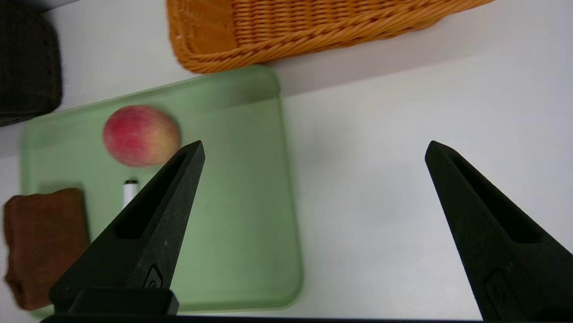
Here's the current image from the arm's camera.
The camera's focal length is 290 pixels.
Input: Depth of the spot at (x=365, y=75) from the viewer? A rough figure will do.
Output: About 32 centimeters.
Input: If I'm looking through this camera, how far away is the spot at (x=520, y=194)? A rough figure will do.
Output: About 27 centimeters.
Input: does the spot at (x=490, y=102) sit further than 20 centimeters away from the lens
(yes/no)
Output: Yes.
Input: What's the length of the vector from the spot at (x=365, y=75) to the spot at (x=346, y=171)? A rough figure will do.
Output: About 11 centimeters.
